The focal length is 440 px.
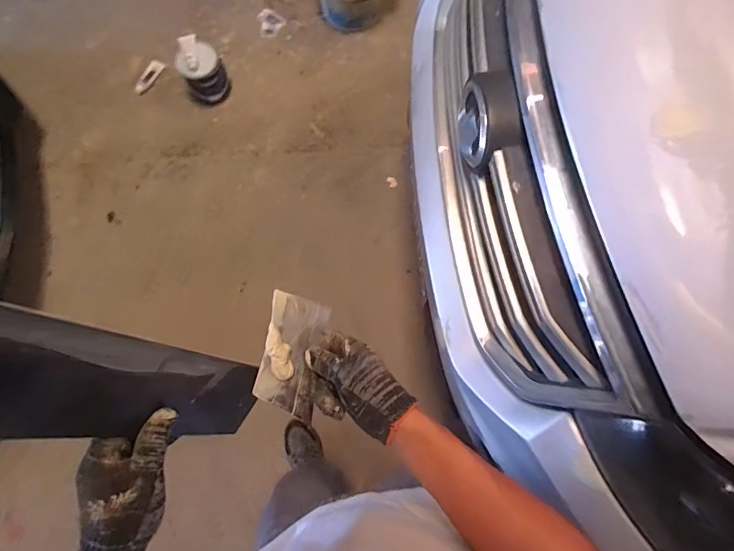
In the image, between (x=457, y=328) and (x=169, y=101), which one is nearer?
(x=457, y=328)

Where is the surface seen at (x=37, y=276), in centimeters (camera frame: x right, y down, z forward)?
(-95.0, 0.4, 125.8)

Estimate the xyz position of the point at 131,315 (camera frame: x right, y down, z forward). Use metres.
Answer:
(-0.705, 0.120, 1.307)

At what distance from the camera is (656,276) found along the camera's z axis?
0.510 meters

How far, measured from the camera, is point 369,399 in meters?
0.438

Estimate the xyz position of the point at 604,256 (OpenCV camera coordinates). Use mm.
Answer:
(298, -24, 550)

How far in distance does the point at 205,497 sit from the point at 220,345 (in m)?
0.432

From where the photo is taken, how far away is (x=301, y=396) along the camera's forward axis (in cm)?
46.1

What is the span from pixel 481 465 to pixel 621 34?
54.6cm

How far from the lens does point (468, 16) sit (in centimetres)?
77.2

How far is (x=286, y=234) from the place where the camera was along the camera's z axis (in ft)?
5.027

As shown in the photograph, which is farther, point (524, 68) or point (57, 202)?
point (57, 202)

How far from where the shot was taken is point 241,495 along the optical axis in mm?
1205

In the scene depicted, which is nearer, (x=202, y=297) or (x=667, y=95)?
(x=667, y=95)

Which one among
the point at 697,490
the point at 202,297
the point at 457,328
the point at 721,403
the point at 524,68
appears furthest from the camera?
the point at 202,297

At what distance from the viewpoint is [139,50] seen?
1.549 m

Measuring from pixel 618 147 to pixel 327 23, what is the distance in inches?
58.53

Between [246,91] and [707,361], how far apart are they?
5.403ft

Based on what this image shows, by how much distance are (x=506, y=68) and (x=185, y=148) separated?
4.155ft

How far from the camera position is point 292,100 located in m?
1.672

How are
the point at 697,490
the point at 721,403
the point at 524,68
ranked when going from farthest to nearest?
the point at 524,68 → the point at 697,490 → the point at 721,403

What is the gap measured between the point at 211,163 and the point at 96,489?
4.643 feet

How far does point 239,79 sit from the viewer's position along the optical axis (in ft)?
5.459
